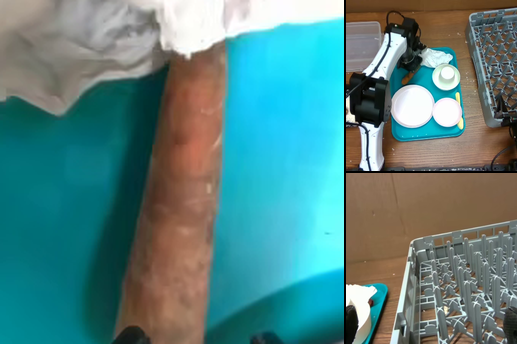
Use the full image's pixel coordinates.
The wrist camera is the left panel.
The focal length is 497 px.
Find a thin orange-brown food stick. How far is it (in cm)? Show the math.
Location: (178, 236)
Edge pixels: (135, 233), (211, 241)
Size in the image = √((211 − 135)² + (241 − 233)²) = 76 px
Physical size ≈ 2.0 cm
Distance from the camera = focal length × physical size / size in the image = 497 × 2.0 / 76 = 13.1 cm
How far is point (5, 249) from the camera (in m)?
0.150
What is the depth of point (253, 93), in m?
0.135
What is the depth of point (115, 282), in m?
0.158
